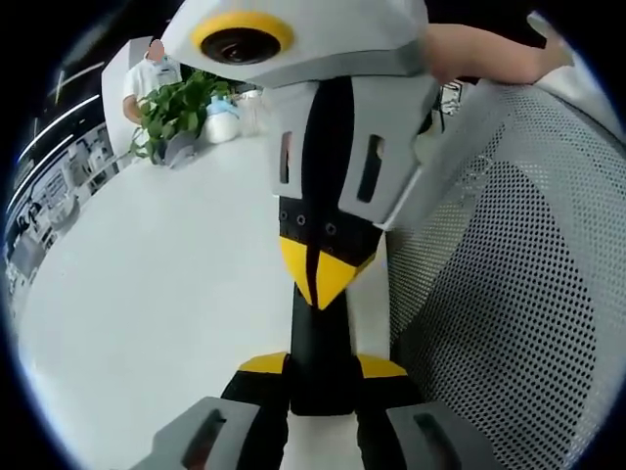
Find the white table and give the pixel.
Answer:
(147, 295)

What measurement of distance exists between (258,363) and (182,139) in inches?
22.32

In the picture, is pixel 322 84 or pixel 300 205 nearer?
pixel 322 84

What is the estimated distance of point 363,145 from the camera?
72 mm

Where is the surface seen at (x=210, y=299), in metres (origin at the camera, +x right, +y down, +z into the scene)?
(-0.100, 0.046, 0.161)

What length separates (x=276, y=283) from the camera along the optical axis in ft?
0.57

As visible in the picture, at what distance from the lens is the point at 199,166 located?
1.230ft

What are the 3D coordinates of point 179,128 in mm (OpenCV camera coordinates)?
(-417, -346, 418)

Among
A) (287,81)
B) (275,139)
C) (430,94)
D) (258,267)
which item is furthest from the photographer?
(258,267)

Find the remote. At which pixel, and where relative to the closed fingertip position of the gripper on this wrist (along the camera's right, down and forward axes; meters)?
[320, 344], offset (0.001, 0.012, 0.000)

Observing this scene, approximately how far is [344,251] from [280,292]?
0.09 meters

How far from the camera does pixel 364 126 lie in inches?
2.65

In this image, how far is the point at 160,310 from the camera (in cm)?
14.7

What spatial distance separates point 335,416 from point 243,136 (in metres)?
0.65

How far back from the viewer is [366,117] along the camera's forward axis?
0.212 ft

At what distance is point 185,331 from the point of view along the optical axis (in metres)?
0.14

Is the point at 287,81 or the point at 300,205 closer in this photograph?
the point at 287,81

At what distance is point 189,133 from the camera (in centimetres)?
40.9

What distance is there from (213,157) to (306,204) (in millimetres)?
440
